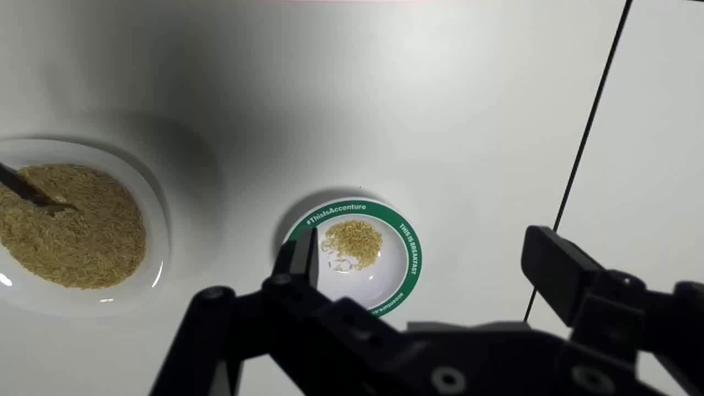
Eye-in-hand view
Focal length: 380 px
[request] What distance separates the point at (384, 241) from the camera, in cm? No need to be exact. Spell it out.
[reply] forty-six centimetres
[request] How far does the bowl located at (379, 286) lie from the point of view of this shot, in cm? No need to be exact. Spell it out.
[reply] forty-seven centimetres
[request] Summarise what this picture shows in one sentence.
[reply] A black gripper hovers over a pale surface holding a green-rimmed white bowl with a small pile of yellowish grains and a larger white dish full of brownish grains with a dark utensil in it.
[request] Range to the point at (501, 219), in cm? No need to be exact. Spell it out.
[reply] forty-eight centimetres
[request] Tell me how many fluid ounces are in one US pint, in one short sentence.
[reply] One US pint contains 16 US fluid ounces.
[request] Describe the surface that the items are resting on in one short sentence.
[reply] The items rest on a smooth, pale grey or white surface with a thin dark line across its right side.
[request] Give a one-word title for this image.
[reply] Grains
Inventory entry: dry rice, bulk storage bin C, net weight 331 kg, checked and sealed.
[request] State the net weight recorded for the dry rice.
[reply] 331 kg
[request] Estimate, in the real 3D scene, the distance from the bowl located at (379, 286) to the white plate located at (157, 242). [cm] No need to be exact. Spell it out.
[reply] twenty-seven centimetres
